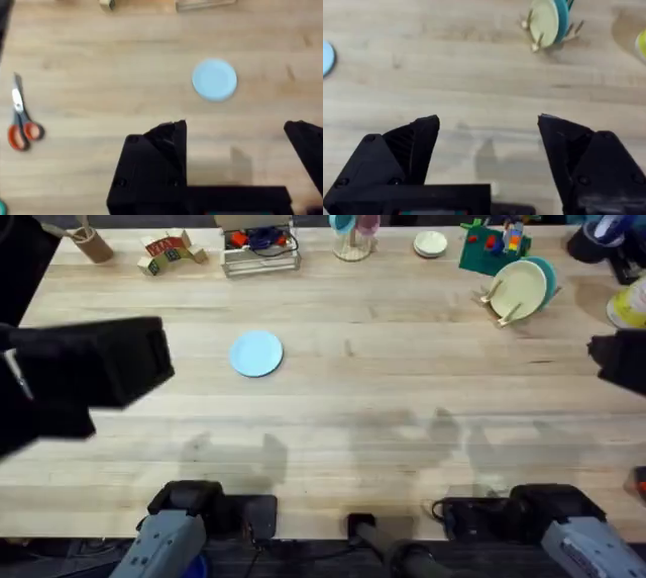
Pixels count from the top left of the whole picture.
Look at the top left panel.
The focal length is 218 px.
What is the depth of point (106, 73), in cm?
58.4
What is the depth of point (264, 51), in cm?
60.1
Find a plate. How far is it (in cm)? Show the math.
Position in the image: (214, 78)
Endpoints: (192, 79), (237, 79)
Apparent span = 237 - 192 = 45 px
True span ~ 11.7 cm
Distance = focal length * true span / apparent span = 218 * 11.7 / 45 = 56.7 cm
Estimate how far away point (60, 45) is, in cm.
61.2
